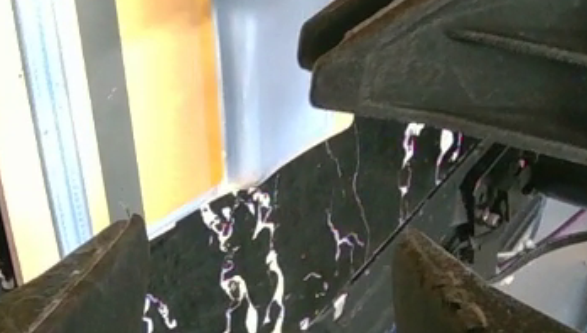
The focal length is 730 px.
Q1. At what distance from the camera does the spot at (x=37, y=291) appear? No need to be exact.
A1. 0.10 metres.

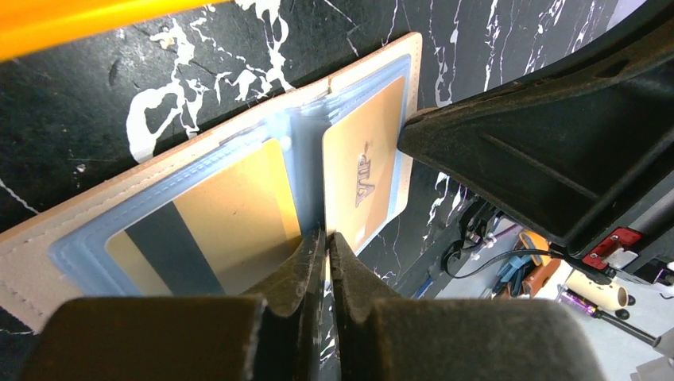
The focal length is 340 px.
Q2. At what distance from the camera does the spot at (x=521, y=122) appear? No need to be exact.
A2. 0.13 metres.

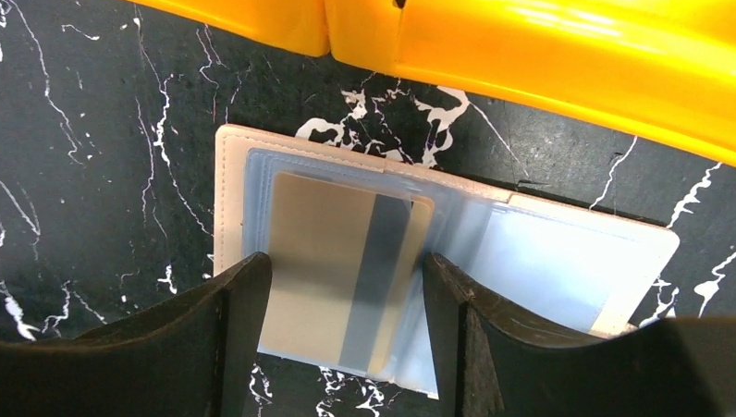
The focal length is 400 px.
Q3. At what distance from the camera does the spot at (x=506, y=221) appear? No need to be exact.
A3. 0.14 metres.

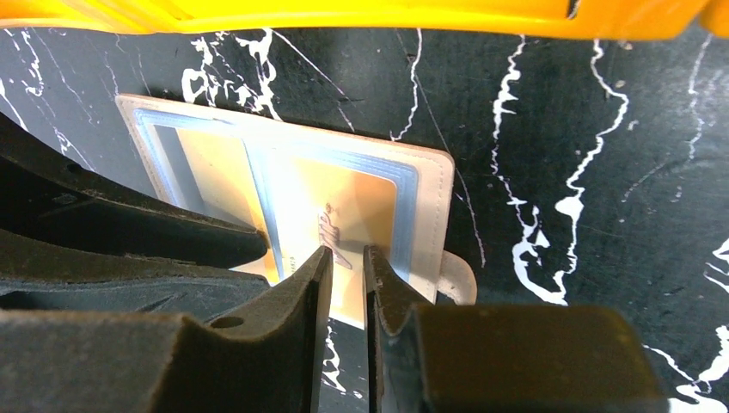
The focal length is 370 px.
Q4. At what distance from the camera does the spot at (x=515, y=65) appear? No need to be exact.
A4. 0.10 metres.

